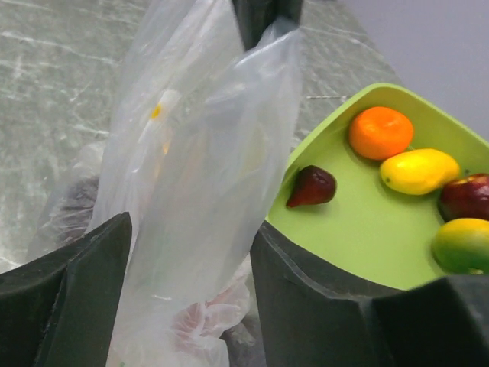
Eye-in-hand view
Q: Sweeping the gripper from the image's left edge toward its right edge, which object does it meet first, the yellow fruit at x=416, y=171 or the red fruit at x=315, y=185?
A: the red fruit
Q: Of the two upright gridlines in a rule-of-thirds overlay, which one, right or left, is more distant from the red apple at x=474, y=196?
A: left
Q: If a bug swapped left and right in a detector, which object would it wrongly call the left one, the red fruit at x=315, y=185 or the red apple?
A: the red apple
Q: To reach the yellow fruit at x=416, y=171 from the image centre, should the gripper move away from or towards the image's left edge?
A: away from
